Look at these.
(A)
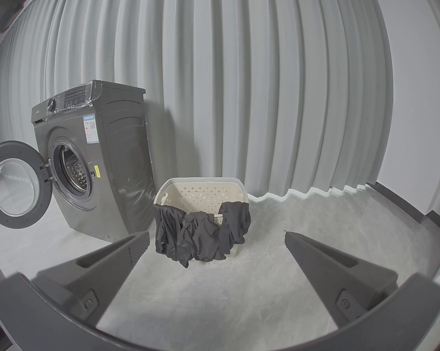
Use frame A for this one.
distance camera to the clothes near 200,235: 21 inches
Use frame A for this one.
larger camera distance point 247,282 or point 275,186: point 275,186
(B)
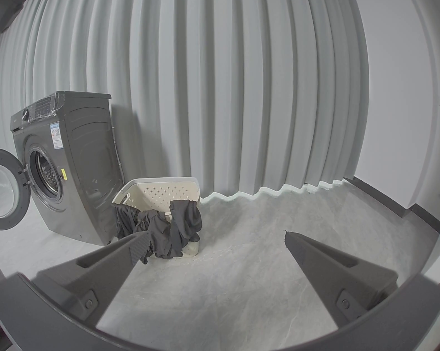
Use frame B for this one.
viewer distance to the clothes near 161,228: 21 inches
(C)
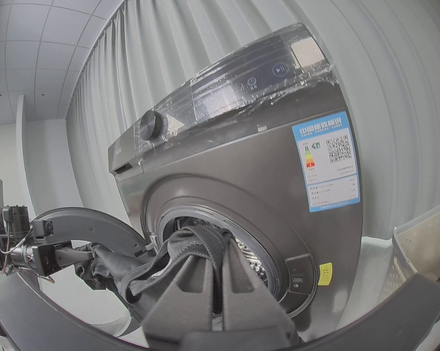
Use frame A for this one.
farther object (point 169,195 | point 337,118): point 337,118
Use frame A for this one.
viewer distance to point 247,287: 22 inches
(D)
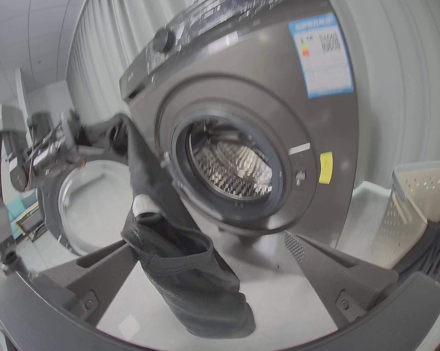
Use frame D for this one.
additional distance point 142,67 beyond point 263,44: 5 inches
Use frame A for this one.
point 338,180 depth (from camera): 45 inches
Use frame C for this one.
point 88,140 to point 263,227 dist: 103 inches
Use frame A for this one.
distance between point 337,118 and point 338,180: 23 inches
